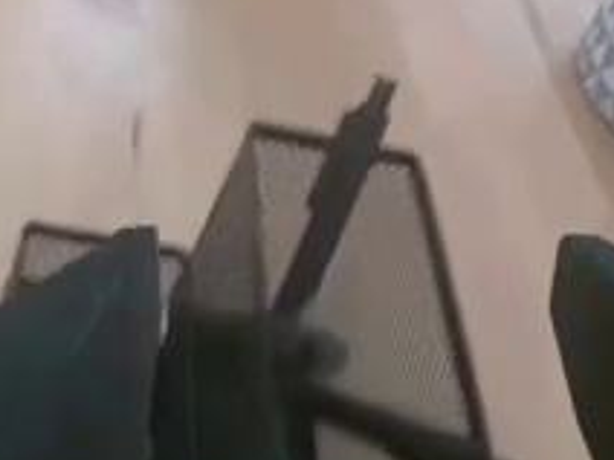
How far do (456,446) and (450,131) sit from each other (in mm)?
267

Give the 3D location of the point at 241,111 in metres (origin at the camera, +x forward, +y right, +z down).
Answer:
(0.405, -0.029, -0.052)

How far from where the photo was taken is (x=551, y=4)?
1.885 ft

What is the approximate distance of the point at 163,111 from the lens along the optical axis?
0.386 m

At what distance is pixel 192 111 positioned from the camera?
39.3 cm

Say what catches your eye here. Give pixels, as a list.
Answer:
- black pen [334, 195]

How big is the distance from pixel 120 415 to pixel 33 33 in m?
0.326

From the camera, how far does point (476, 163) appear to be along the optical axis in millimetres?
449

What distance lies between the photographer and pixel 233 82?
41.4 centimetres

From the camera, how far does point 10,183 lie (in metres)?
0.334

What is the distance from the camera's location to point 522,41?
532mm

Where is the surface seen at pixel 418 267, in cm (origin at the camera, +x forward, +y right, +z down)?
(24.6, 2.9, 0.9)

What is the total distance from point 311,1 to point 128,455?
407 mm

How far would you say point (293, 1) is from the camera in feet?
1.541
